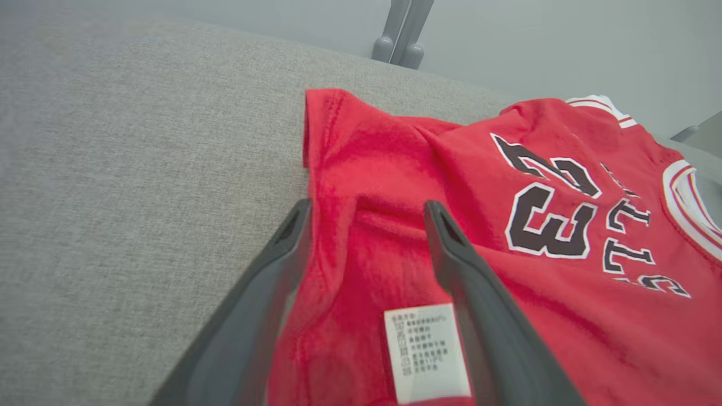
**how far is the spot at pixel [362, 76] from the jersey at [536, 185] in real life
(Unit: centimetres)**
about 17.2 centimetres

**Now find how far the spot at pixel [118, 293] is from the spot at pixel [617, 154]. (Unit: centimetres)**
about 40.7 centimetres

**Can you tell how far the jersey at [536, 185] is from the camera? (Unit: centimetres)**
about 16.5 centimetres

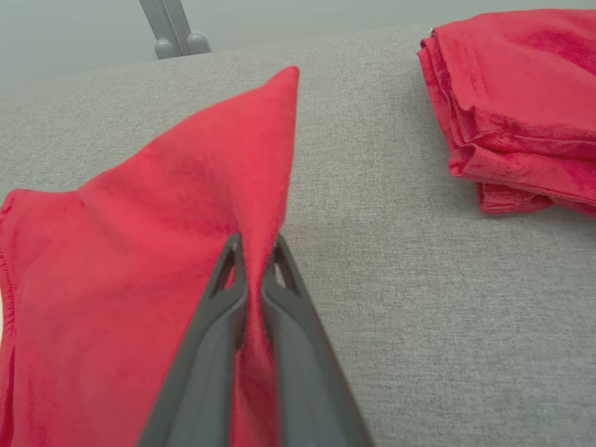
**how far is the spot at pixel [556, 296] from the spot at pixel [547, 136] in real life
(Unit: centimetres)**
about 7.6 centimetres

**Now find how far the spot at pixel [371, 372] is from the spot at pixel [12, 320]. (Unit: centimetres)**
about 19.0 centimetres

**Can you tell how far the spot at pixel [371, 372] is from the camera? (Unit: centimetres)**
about 17.7 centimetres

